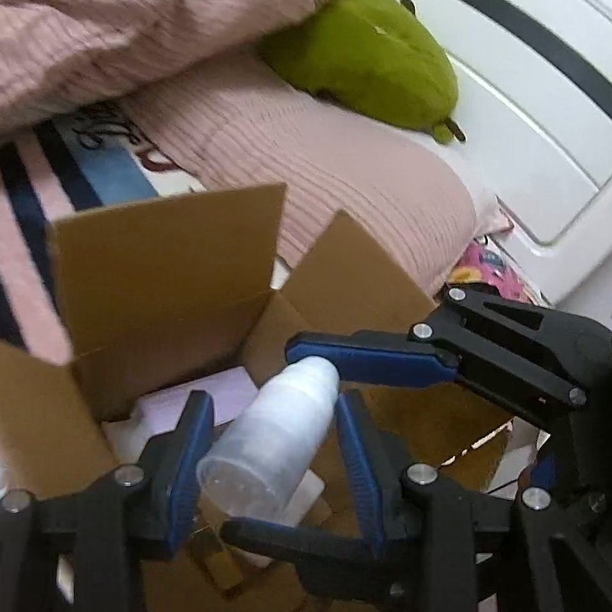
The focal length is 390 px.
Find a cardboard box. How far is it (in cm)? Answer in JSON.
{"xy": [164, 297], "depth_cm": 19.0}
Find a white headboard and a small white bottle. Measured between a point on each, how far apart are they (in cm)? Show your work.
White headboard: pixel (570, 77), depth ≈ 43.3 cm
Small white bottle: pixel (253, 470), depth ≈ 8.5 cm
Difference in the image plane ≈ 63.8 cm
Depth difference = 43.3 - 8.5 = 34.8 cm
Distance = √(difference in the image plane² + depth difference²) = √(63.8² + 34.8²) = 72.7 cm
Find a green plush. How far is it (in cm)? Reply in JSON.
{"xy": [363, 52], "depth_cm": 48.0}
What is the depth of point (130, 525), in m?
0.066
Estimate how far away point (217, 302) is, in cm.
22.0
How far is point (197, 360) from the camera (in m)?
0.254
